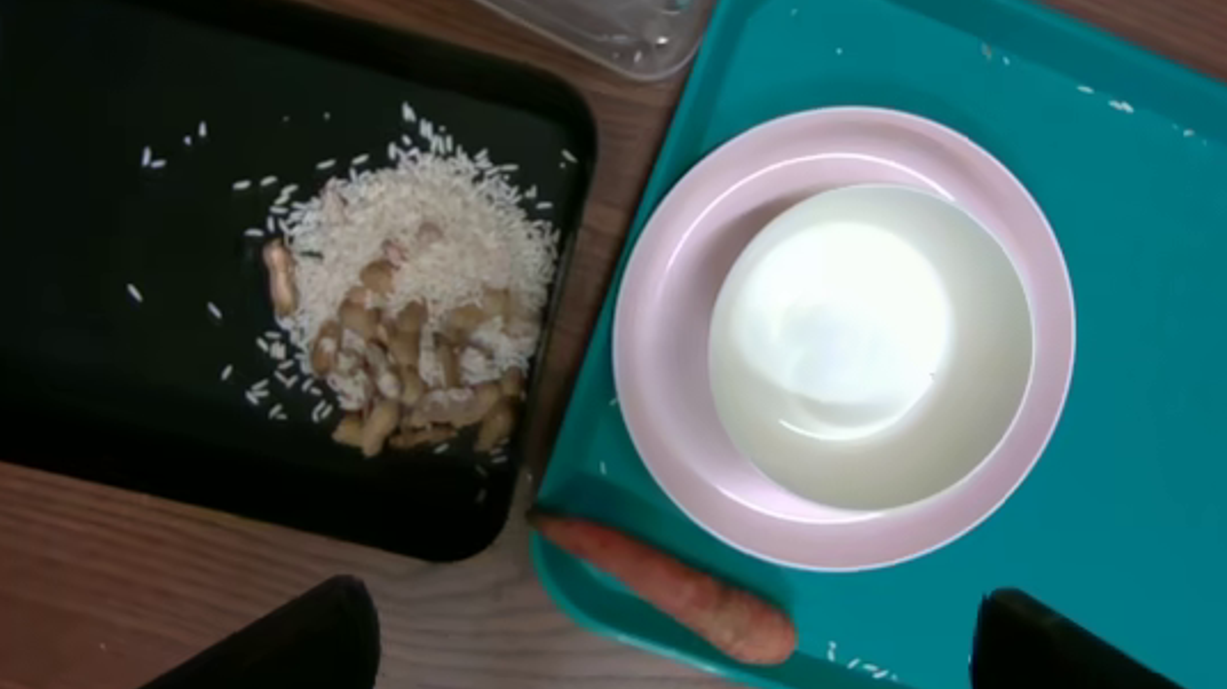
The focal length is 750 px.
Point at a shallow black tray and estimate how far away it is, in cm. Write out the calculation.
Pixel: (113, 51)
Endpoints: (166, 495), (281, 2)
Apparent size = √((281 − 166)² + (495 − 2)²) = 506 px
Real size ≈ 20.6 cm
Distance from the camera = focal length × real size ÷ apparent size = 750 × 20.6 ÷ 506 = 30.5 cm
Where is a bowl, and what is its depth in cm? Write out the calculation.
Pixel: (871, 319)
Endpoints: (708, 354), (1031, 341)
Apparent size = √((1031 − 708)² + (354 − 341)²) = 323 px
Real size ≈ 12.8 cm
Distance from the camera = focal length × real size ÷ apparent size = 750 × 12.8 ÷ 323 = 29.7 cm
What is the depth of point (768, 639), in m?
0.30
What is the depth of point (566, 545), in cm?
29.6
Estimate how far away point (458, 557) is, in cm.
30.6
